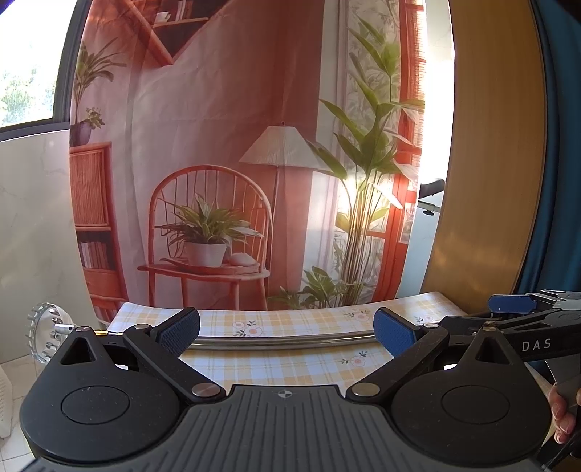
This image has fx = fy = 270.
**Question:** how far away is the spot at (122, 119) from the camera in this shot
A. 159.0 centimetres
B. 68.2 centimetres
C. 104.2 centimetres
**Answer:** B. 68.2 centimetres

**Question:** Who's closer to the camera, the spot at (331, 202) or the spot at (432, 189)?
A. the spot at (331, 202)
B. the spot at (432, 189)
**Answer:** A. the spot at (331, 202)

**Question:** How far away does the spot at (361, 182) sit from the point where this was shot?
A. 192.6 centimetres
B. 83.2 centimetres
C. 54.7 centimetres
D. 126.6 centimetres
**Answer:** B. 83.2 centimetres

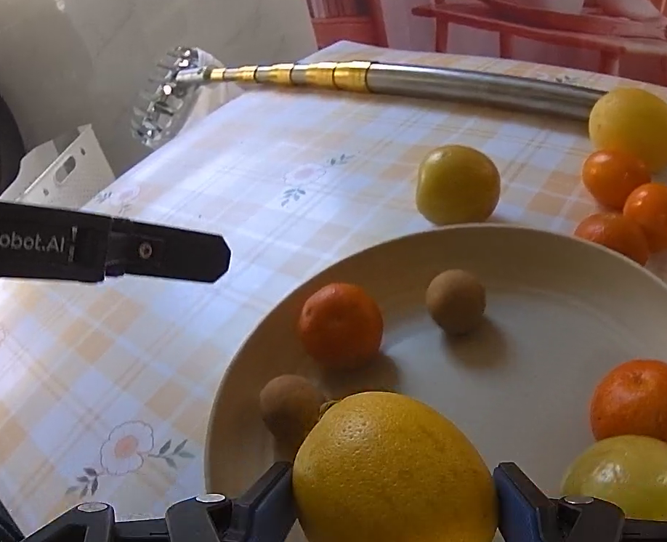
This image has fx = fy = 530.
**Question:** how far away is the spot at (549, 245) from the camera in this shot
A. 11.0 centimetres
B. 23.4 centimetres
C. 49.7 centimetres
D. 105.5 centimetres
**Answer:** B. 23.4 centimetres

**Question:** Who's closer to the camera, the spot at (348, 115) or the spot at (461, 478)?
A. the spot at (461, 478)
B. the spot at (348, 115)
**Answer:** A. the spot at (461, 478)

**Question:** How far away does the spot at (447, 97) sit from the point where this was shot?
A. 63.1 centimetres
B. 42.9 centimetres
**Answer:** B. 42.9 centimetres

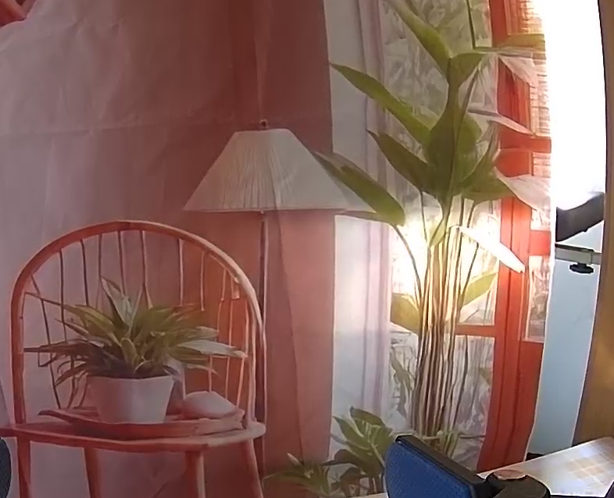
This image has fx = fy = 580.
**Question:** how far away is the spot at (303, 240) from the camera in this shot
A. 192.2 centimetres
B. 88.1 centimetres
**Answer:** B. 88.1 centimetres

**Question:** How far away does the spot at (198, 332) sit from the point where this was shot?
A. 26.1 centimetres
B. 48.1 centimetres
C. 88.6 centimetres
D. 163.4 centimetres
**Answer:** C. 88.6 centimetres

